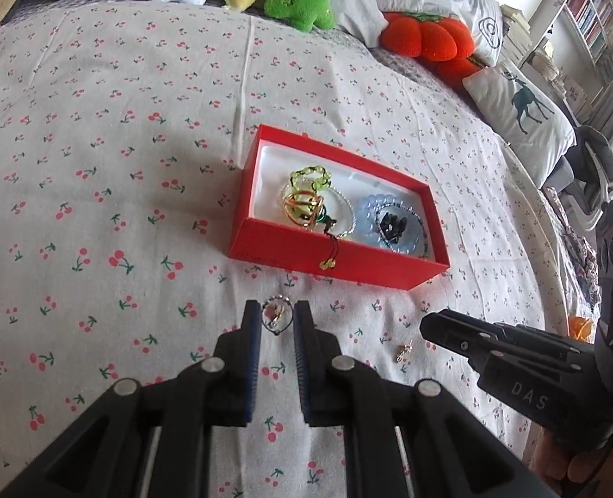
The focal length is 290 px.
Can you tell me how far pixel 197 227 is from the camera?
19.8 cm

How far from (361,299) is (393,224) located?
0.07 meters

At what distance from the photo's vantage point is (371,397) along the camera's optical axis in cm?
6.5

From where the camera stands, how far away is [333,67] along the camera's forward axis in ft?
1.19

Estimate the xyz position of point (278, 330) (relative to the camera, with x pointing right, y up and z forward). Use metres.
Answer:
(-0.019, -0.057, 0.195)

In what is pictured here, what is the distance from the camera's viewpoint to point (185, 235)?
19.1cm

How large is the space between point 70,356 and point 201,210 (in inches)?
5.66

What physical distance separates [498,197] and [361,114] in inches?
13.59

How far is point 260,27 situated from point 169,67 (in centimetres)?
16.7

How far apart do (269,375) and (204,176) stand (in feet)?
0.53

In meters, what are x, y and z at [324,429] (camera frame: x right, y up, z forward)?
(0.015, -0.126, 0.170)

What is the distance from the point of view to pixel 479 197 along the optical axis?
43.4 cm

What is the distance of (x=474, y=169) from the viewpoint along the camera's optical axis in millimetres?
478

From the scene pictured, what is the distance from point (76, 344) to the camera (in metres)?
0.12

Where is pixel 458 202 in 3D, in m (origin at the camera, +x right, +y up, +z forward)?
(0.233, 0.068, 0.388)

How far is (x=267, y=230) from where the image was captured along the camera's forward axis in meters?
0.17

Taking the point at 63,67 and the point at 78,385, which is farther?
the point at 63,67

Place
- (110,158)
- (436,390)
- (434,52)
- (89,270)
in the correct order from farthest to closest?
(434,52), (110,158), (89,270), (436,390)

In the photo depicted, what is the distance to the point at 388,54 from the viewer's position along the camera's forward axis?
656mm

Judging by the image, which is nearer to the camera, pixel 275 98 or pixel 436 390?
pixel 436 390

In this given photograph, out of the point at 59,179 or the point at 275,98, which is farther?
the point at 275,98

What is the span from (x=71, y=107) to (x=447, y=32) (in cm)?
90.5

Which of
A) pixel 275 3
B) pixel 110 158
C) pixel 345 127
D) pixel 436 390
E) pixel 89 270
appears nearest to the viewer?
pixel 436 390
